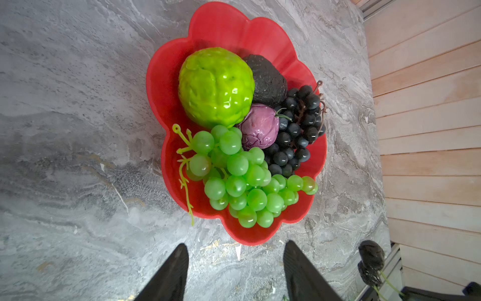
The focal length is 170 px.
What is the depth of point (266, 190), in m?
0.177
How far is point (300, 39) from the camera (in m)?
0.336
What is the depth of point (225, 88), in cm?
14.3
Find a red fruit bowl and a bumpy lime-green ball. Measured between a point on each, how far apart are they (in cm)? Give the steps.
Red fruit bowl: at (221, 27), depth ≈ 18.3 cm
Bumpy lime-green ball: at (216, 79), depth ≈ 14.2 cm
Gap in the image plane ≈ 7.0 cm
Depth gap = 18.3 − 14.2 = 4.1 cm
Straight-line distance = √(gap in the image plane² + depth gap²) = √(7.0² + 4.1²) = 8.1 cm
